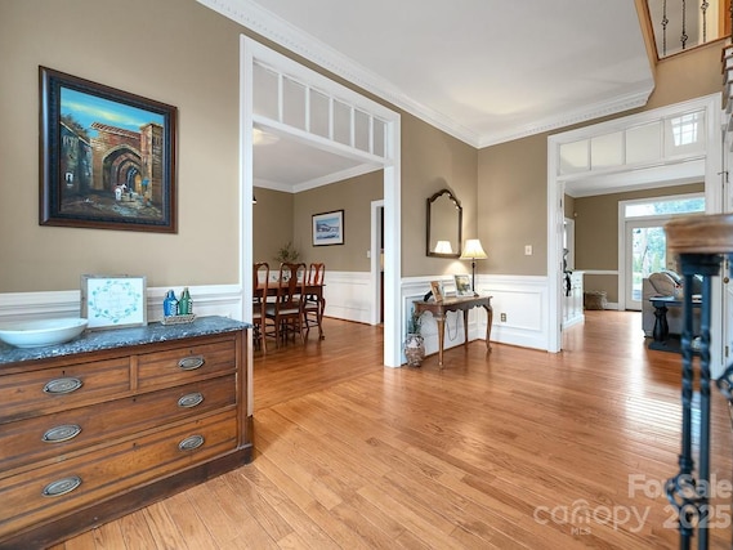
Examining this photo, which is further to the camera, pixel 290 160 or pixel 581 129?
pixel 290 160

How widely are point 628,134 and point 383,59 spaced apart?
274 cm

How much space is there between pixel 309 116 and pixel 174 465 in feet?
8.04

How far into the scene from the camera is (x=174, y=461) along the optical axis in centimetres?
161

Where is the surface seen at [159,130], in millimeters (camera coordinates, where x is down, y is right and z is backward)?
(-812, -1171, -1950)

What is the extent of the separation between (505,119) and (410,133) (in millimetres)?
1307

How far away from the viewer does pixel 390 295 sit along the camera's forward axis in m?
3.64

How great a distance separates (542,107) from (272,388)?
13.2 ft

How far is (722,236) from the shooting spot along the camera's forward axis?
644 millimetres

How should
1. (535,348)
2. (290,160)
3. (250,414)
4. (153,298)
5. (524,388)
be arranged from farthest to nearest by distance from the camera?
1. (290,160)
2. (535,348)
3. (524,388)
4. (250,414)
5. (153,298)

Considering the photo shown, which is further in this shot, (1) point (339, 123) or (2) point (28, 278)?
(1) point (339, 123)

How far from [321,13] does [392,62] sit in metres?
0.82

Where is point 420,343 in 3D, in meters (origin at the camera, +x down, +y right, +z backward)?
(0.68, 0.53, -3.58)

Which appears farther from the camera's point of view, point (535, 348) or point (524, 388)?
point (535, 348)

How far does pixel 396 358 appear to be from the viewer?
3.62 meters

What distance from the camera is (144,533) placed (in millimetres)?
1375

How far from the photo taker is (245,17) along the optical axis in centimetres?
233

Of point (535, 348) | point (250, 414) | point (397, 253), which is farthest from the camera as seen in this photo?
point (535, 348)

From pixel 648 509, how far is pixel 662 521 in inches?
2.9

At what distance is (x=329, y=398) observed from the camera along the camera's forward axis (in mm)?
2767

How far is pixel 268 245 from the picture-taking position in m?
6.84

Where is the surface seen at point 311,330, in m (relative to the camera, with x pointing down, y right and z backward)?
(0.87, -0.88, -5.54)

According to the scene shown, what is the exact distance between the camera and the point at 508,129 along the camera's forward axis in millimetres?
4542
